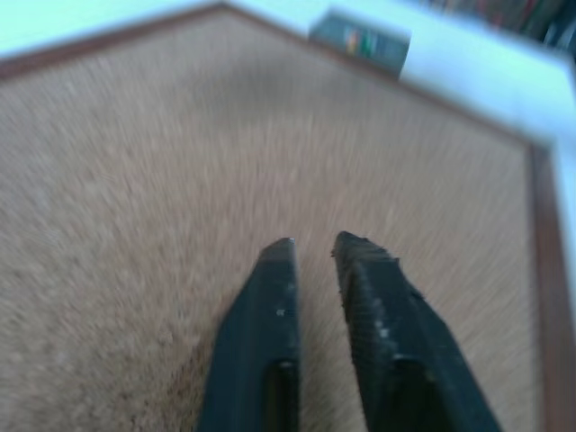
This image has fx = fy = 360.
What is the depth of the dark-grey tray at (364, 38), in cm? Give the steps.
Actual span ≈ 9.4 cm
Edges: (321, 19), (405, 57)
Span in the image = √((405 − 321)² + (57 − 19)²) = 92 px
Depth = focal length × actual span / span in the image = 360 × 9.4 / 92 = 36.8 cm
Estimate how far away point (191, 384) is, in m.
0.100
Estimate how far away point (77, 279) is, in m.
0.112
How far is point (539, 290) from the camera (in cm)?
16.1
